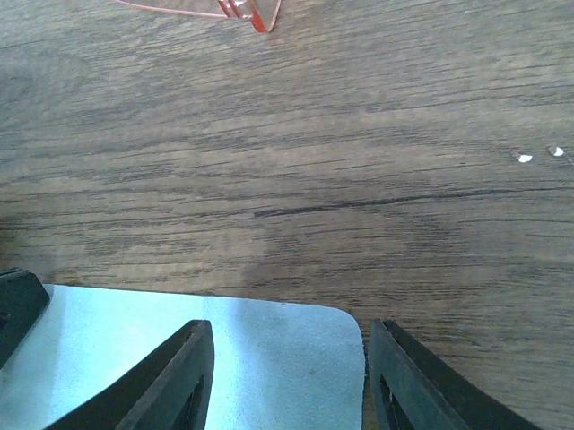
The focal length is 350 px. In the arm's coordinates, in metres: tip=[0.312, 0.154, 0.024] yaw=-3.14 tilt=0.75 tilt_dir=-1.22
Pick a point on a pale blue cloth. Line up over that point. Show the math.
Pale blue cloth: pixel (290, 360)
Where the gripper would land: (302, 337)
Offset right in the image ≈ -0.004 m
Offset up in the image ≈ -0.007 m
Image right, in the arm's axes = (cos(yaw), sin(yaw)) = (cos(-3.14), sin(-3.14)) = (-1.000, -0.002)
Image up, in the arm's axes = (-sin(yaw), cos(yaw)) = (0.002, -1.000)
Move = offset right × image right + offset up × image up = -0.004 × (-1.000, -0.002) + (-0.007) × (0.002, -1.000) = (0.004, 0.007) m
New position = tip + move = (0.312, 0.154) + (0.004, 0.007) = (0.316, 0.161) m
Distance to move = √(0.004² + 0.007²) = 0.008 m
Lined up before moving (within 0.02 m)? 0.008 < 0.02, so yes
